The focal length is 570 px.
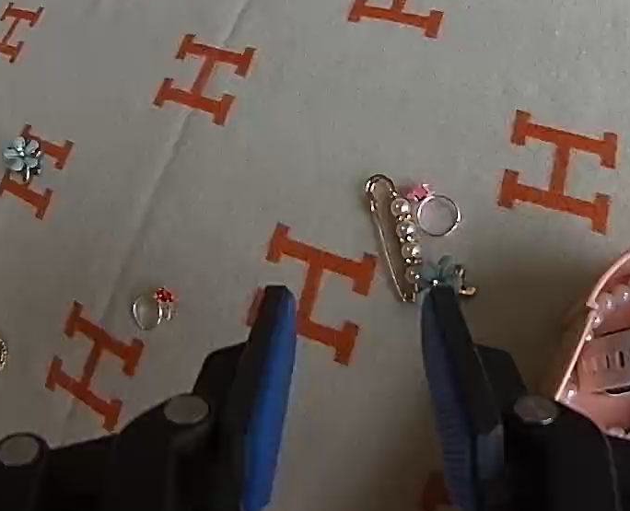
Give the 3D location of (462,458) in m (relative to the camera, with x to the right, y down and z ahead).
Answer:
(0.021, 0.030, 0.076)

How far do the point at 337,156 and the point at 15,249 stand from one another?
0.584 feet

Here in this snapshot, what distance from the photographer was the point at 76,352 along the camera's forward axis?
24.5cm

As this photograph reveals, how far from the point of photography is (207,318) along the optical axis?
0.767 ft

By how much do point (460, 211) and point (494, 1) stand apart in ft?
0.353

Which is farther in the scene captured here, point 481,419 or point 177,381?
point 177,381

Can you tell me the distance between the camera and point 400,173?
0.750ft

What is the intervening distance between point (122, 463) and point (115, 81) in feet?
0.845

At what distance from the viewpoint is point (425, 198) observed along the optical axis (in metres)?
0.219

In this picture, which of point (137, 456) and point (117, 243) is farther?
point (117, 243)

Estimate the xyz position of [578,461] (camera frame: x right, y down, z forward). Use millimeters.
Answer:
(34, 29, 66)

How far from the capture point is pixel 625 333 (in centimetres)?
14.5

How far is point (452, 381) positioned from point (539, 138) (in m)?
0.162

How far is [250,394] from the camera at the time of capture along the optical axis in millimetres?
87

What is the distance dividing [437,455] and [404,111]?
14.2cm

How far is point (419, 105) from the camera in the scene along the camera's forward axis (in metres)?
0.234

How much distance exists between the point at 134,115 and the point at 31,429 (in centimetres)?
16.7

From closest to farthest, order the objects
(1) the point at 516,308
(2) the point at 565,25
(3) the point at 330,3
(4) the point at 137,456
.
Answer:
(4) the point at 137,456 → (1) the point at 516,308 → (2) the point at 565,25 → (3) the point at 330,3

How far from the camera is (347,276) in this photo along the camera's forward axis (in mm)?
223

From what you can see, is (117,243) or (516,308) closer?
(516,308)

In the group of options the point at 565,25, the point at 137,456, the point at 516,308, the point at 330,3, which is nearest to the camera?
the point at 137,456

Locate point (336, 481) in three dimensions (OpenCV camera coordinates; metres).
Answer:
(0.007, 0.087, 0.204)

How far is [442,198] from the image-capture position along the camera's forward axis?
221 mm
